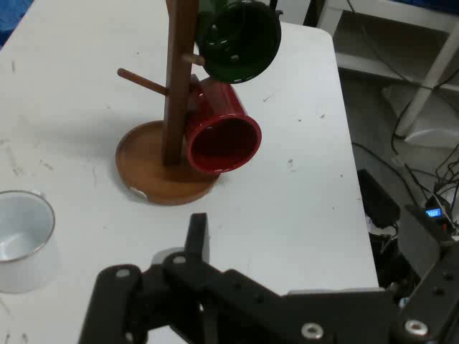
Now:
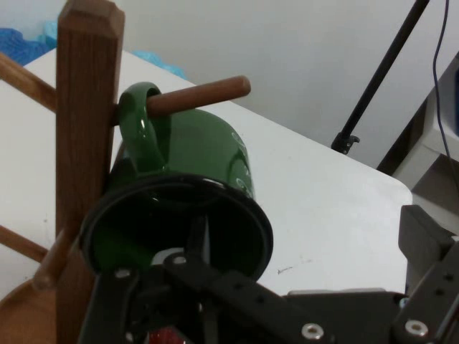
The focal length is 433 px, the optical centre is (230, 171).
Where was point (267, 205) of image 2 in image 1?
hidden
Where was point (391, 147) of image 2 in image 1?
[304, 21]
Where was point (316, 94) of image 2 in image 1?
out of view
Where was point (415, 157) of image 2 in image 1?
[325, 19]
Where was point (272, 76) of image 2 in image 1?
out of view
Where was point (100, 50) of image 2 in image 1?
out of view
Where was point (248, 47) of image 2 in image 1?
out of view
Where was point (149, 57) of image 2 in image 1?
out of view
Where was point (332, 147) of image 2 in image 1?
hidden
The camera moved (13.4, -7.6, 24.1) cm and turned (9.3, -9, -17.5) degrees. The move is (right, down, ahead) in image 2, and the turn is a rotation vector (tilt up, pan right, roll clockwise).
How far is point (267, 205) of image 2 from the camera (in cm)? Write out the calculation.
Match in image 1: hidden, so can't triangulate
Depth by eye ≈ 56.5 cm
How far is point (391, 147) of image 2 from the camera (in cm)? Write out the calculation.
Match in image 1: (304, 21)
Lens distortion: small
Without the rotation = (304, 21) rotated by (-9.3, 9, 17.5) degrees = (404, 129)
Shift in y = 129 - 147 = -18 px
Pixels from centre = 129 - 171 = -42 px
Depth = (focal length · move down - pixels from centre · move ahead) / shift = (433 · (-7.6) - (-42) · 24.1) / (-18) = (-3290.8 - (-1012.2)) / (-18) = -2278.6 / (-18) = 126.6 cm
